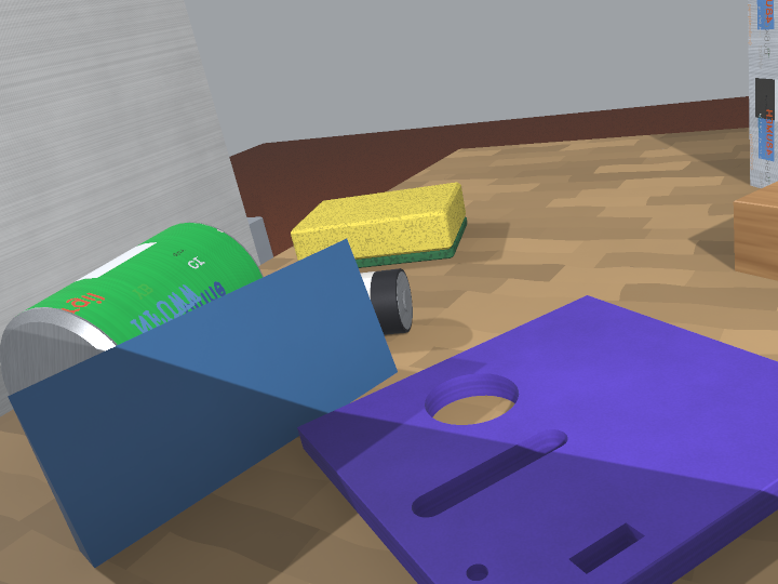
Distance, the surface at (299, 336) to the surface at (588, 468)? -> 130 mm
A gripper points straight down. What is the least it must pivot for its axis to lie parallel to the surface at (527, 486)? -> 90 degrees
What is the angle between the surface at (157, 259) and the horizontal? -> 23 degrees
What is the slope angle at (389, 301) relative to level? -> 65 degrees
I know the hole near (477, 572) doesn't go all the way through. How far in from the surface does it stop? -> 3 mm
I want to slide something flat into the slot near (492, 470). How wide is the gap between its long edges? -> 11 mm
